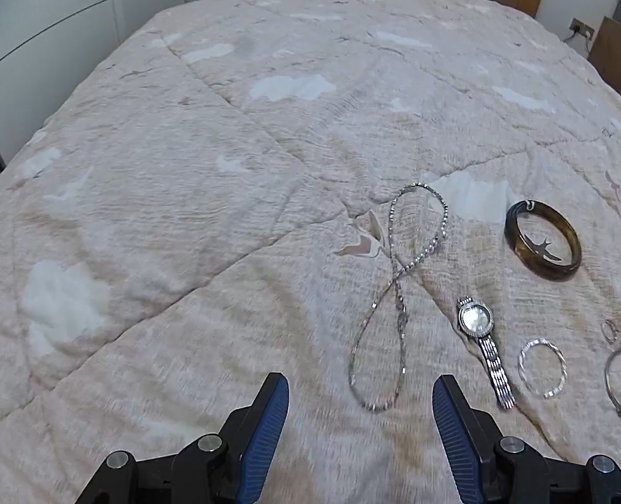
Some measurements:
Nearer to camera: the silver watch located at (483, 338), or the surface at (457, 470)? The surface at (457, 470)
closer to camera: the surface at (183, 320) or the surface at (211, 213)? The surface at (183, 320)
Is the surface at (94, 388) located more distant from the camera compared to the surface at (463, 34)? No
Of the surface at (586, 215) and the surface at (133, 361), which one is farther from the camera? The surface at (586, 215)
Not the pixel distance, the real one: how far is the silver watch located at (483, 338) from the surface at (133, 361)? 214 millimetres
